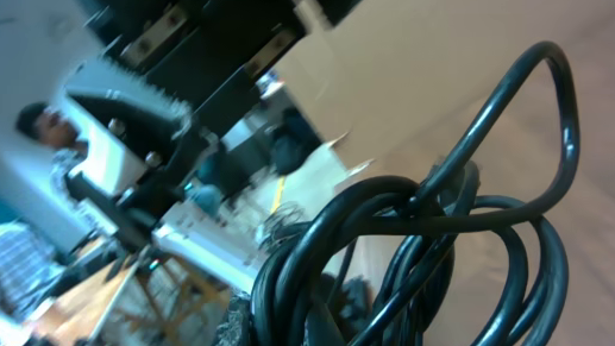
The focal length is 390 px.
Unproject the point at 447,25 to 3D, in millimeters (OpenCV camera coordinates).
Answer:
(309, -326, 864)

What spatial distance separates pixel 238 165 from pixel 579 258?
3289mm

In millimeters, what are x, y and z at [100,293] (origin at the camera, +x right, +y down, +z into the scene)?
(-901, 523, 1639)

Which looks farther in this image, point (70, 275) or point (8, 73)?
point (8, 73)

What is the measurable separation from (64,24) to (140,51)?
156.98 inches

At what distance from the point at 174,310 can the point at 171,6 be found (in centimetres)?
259.3

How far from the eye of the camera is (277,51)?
20.9cm

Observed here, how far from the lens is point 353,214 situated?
3.55 inches

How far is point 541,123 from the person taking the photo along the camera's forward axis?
2.358ft

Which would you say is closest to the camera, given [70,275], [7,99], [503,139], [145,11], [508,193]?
[145,11]

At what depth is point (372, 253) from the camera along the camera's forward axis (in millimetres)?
723

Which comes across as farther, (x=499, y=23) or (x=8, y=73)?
(x=8, y=73)

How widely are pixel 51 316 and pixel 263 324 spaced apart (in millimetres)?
2073

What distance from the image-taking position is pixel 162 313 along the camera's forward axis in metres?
2.333

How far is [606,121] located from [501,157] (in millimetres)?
158

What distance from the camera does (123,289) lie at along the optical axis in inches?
60.65

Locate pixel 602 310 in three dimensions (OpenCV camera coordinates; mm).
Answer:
(312, 146, 418)

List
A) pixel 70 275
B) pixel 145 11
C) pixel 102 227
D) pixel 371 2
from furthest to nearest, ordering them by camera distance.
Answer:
pixel 70 275 > pixel 371 2 > pixel 102 227 > pixel 145 11

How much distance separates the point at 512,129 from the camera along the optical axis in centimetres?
75.8

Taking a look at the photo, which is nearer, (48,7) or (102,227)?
(102,227)

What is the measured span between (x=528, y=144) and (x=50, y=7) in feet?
12.986

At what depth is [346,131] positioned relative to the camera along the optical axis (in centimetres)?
97.0

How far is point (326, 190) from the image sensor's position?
8.851 feet
